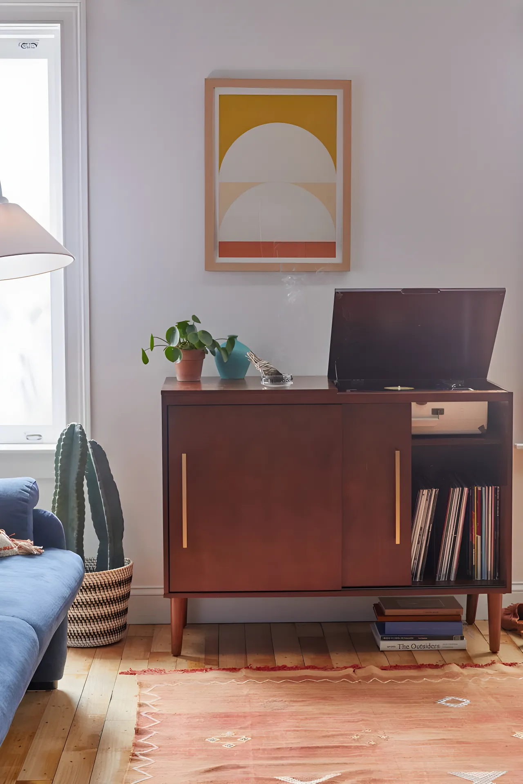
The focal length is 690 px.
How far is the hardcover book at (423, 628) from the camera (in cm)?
252.3
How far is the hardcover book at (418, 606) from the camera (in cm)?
255.5
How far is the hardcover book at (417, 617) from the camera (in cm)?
253.3
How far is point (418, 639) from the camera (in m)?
2.518
